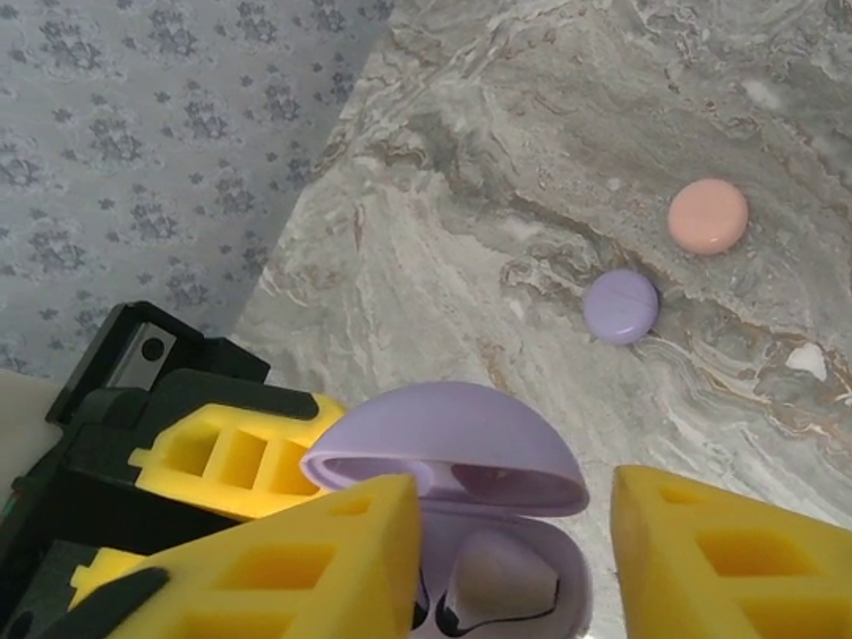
**Is the lilac case at (490,465) found to the left or right of the lilac disc at (620,302) in this wrist-cam image?**
Left.

**If the lilac case at (490,465) marks the destination, how far should the pink disc at (707,215) travel left/right, up/down and forward/back as the camera sees it? Answer in cm.**
12.6 centimeters left, 6.1 centimeters down, 28.8 centimeters back.

**If the gripper moves 52 centimeters forward, will its fingertips undershoot the lilac disc at (620,302)?**
No.

